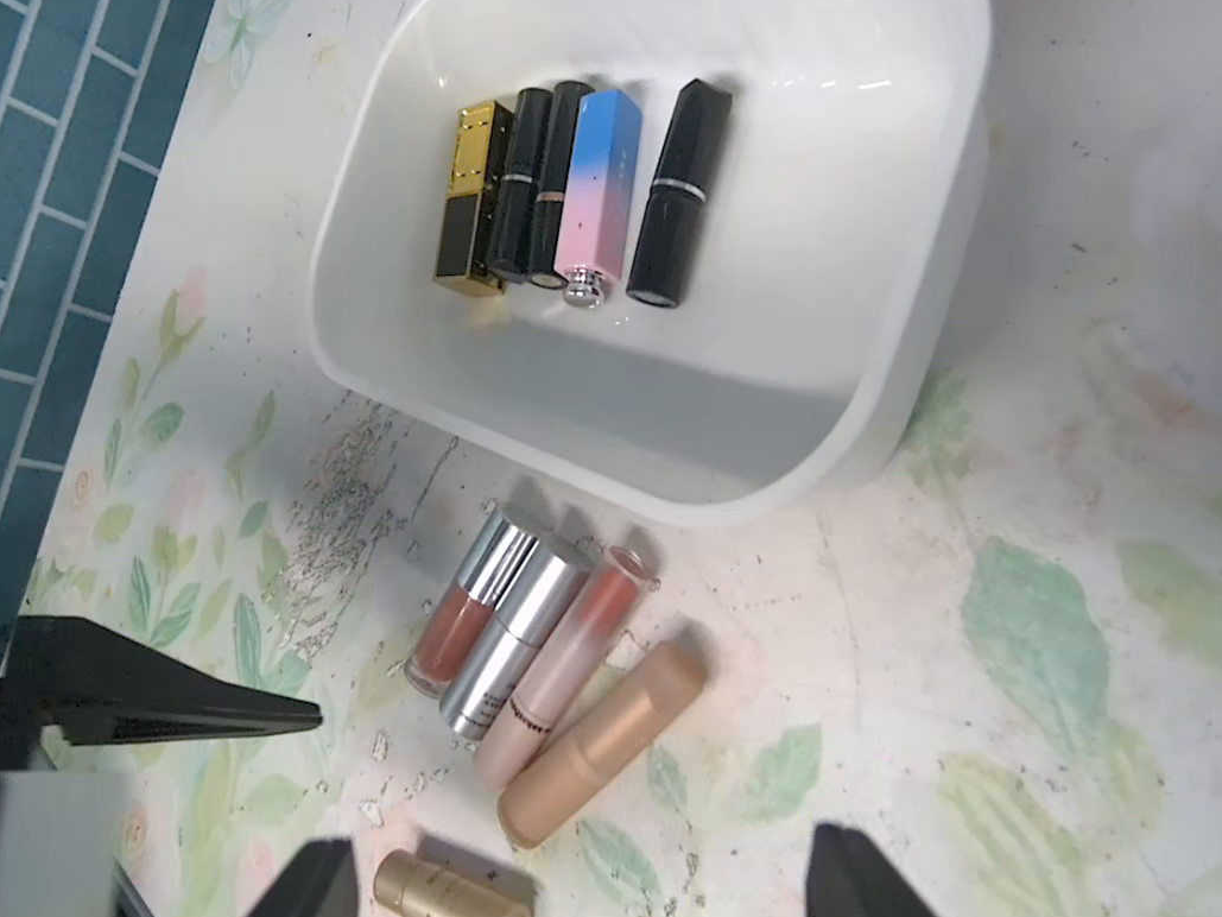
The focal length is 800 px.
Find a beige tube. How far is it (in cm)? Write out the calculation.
Position in the image: (608, 737)
Edge pixels: (506, 834), (694, 656)
Size in pixels = √((694 − 506)² + (834 − 656)²) = 259 px
Physical size ≈ 9.0 cm
Depth = focal length × physical size / size in pixels = 800 × 9.0 / 259 = 27.8 cm
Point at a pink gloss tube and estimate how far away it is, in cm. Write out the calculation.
Position in the image: (569, 658)
Edge pixels: (483, 780), (637, 558)
Size in pixels = √((637 − 483)² + (780 − 558)²) = 270 px
Physical size ≈ 9.5 cm
Depth = focal length × physical size / size in pixels = 800 × 9.5 / 270 = 28.1 cm
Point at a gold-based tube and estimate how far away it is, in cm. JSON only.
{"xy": [443, 900], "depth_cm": 29.0}
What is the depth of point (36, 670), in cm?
19.8
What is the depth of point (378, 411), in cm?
40.1
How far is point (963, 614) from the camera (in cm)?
22.5
